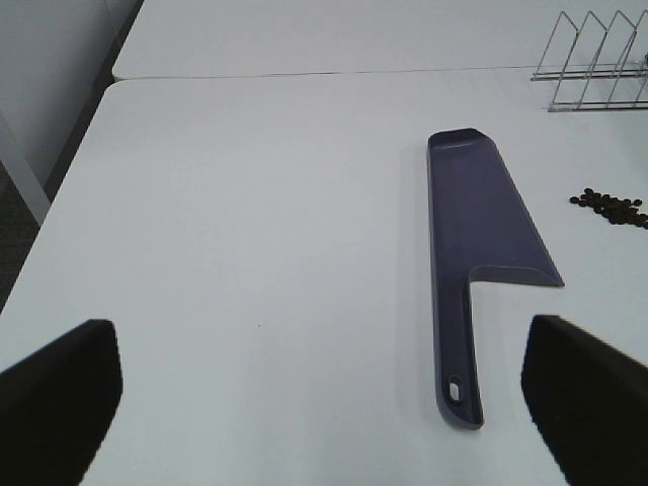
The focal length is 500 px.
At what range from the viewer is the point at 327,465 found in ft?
1.157

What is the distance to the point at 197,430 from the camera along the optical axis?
368mm

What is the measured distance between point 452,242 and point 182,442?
0.949ft

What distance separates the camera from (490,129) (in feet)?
1.959

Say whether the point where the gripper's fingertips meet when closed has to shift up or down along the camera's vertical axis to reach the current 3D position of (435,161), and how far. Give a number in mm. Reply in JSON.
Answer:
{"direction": "up", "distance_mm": 98}

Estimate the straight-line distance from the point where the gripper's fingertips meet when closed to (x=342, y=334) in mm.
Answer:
306

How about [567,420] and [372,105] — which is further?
[372,105]

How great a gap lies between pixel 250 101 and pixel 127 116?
15.0cm

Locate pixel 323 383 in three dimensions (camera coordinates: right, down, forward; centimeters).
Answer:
(0.1, 12.7, 39.2)

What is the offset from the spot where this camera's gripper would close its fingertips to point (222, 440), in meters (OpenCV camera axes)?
(-0.072, 0.127, 0.243)

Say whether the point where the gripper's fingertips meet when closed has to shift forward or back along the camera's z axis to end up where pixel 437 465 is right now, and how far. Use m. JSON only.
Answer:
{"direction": "forward", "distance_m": 0.232}

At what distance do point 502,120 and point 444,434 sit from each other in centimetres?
38.9

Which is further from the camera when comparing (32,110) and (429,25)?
(429,25)

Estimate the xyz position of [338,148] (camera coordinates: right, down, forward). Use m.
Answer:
(0.019, -0.084, 0.575)

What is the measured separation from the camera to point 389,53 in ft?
2.316

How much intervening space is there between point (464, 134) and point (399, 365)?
28.9 cm

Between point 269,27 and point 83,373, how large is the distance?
72.4 cm

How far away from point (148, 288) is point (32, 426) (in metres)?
0.379

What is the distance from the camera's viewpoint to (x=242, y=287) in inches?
17.73

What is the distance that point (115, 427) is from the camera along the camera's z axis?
1.214ft

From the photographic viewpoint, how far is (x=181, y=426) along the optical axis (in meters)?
0.370

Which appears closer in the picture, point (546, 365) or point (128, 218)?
point (546, 365)

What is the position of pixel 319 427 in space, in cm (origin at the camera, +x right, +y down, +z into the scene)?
(-0.2, 15.2, 37.0)

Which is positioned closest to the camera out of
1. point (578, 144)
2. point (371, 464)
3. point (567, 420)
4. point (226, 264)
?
point (567, 420)

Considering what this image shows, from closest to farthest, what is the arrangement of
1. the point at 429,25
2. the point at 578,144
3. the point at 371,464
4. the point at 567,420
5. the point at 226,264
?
the point at 567,420, the point at 371,464, the point at 226,264, the point at 578,144, the point at 429,25

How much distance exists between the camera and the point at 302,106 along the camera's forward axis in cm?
62.6

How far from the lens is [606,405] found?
9.2 centimetres
